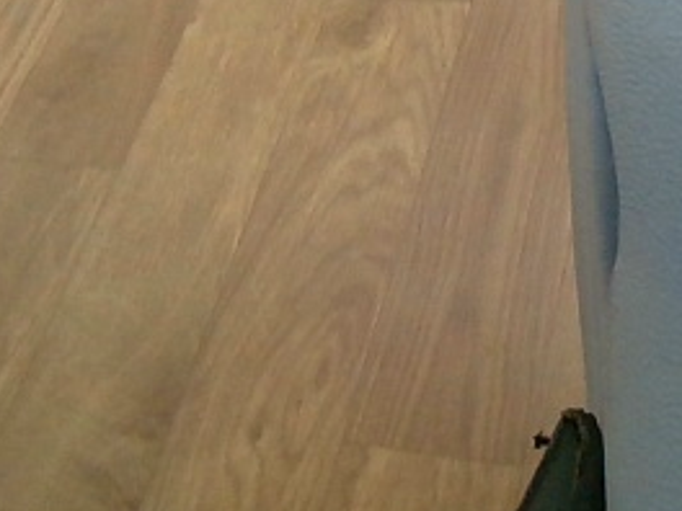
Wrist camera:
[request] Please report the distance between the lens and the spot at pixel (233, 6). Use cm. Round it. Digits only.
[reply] 72
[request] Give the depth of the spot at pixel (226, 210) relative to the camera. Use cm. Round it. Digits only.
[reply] 63
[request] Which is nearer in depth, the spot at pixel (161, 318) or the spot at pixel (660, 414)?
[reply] spot at pixel (660, 414)
